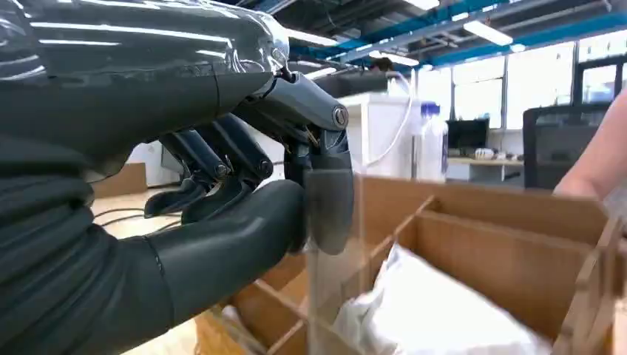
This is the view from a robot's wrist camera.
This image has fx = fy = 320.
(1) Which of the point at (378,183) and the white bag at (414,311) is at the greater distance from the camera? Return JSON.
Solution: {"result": "point at (378,183)"}
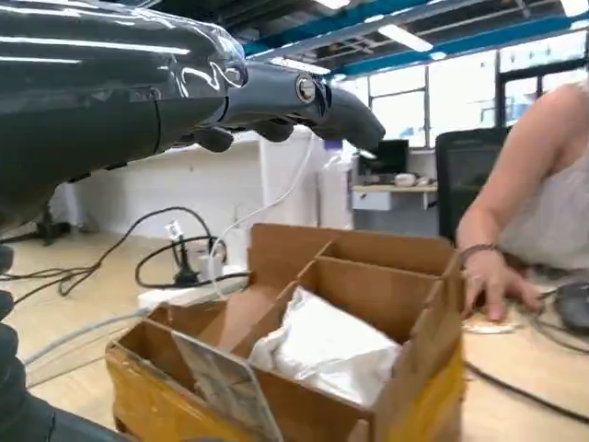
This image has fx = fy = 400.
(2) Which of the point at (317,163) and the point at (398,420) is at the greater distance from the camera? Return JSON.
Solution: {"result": "point at (317,163)"}
